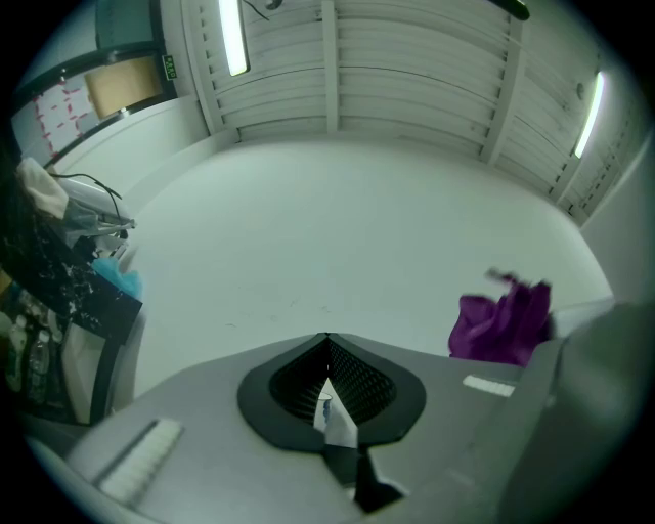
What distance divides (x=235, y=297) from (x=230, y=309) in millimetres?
33

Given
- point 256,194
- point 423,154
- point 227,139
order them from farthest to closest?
point 227,139 > point 423,154 > point 256,194

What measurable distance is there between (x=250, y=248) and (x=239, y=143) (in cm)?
205.6

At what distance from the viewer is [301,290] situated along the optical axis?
355mm

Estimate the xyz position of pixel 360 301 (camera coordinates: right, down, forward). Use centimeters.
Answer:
(7.3, 9.4, 33.5)

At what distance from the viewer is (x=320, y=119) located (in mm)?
1411

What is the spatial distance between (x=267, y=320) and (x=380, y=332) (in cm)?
24.0

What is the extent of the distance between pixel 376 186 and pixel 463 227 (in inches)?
15.83

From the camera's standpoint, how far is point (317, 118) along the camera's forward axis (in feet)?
4.61

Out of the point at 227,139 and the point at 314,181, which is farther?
the point at 227,139

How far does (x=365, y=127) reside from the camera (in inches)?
56.39

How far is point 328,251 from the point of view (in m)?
0.42

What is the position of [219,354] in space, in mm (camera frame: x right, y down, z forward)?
(-233, 205, 262)

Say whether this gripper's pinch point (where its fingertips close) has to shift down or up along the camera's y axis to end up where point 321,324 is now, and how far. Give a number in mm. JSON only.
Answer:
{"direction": "down", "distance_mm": 83}

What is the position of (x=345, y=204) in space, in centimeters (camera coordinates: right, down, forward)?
(6.6, -20.9, 56.1)

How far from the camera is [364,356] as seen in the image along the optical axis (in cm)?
7.0

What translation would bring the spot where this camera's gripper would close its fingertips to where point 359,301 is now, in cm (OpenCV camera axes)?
(6.3, 4.0, 22.5)

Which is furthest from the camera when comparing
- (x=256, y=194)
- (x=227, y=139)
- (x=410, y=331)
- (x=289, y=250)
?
(x=227, y=139)

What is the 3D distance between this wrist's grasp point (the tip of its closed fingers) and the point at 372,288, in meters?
0.26

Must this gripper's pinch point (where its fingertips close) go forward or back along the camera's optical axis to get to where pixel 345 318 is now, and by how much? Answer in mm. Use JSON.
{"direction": "forward", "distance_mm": 202}

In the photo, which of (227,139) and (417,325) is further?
(227,139)

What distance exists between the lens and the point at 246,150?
122.9cm

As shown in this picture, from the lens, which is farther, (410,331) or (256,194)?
(256,194)

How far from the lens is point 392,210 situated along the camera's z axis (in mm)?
535

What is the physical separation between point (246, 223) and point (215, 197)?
38.6cm

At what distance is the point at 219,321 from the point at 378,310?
367mm

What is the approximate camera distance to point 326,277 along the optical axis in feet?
1.23
